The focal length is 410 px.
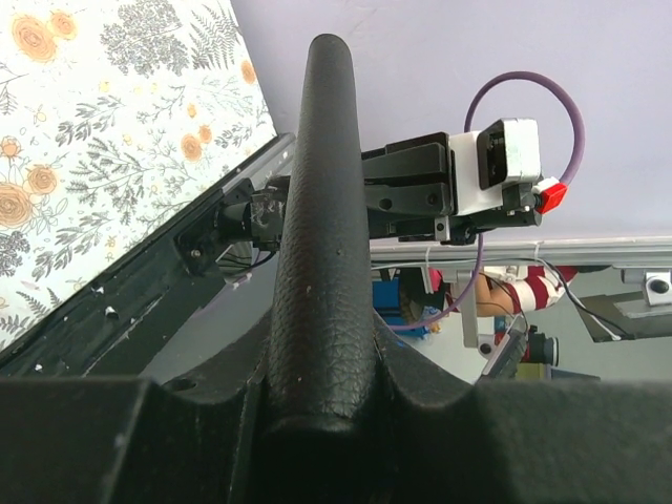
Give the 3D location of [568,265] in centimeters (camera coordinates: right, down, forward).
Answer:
(45.2, 1.7, 76.7)

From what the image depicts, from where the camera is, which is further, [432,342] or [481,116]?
[432,342]

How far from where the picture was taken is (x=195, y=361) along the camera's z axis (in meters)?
0.59

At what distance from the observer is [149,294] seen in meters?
0.53

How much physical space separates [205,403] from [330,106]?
12.4 centimetres

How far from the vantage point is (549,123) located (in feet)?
2.17

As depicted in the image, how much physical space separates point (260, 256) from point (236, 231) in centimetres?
13.2

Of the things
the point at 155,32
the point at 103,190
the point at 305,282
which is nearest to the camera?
the point at 305,282

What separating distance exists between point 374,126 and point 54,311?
58.5 cm

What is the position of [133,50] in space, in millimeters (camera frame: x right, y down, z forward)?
(-245, -258, 514)

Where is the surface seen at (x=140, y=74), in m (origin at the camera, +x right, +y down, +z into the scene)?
(-0.240, -0.232, 0.521)

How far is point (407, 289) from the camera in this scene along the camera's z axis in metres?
1.95

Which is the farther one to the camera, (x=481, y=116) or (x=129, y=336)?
(x=481, y=116)

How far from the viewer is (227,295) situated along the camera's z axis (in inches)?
25.98

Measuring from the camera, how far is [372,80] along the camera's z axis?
0.72 metres

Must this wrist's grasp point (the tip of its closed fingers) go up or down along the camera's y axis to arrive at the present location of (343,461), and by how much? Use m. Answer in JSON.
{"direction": "down", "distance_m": 0.019}

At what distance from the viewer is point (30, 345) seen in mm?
401

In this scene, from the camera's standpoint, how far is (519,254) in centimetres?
78.5

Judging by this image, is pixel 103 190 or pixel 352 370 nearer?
pixel 352 370

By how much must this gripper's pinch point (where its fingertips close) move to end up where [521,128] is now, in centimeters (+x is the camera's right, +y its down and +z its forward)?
(12.4, -9.9, 11.0)

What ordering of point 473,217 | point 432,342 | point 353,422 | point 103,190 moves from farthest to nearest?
point 432,342 → point 103,190 → point 473,217 → point 353,422

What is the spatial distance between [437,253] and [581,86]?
0.38 metres

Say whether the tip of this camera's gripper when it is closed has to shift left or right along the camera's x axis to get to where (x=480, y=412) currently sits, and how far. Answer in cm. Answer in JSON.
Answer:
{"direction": "right", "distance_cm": 1.7}

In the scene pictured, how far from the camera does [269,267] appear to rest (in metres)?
0.77

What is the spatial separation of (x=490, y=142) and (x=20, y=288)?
0.43 m

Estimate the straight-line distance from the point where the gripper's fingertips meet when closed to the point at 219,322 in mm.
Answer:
528

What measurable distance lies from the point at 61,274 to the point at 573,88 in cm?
73.5
